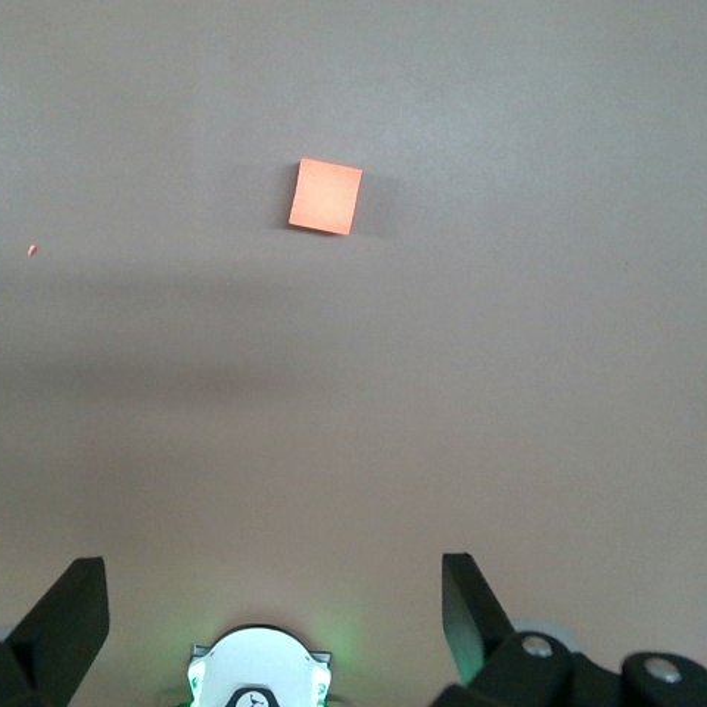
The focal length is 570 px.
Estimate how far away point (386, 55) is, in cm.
55.9
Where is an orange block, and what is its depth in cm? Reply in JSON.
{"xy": [324, 196], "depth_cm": 56.2}
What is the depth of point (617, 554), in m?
0.72
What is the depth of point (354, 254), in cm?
61.5
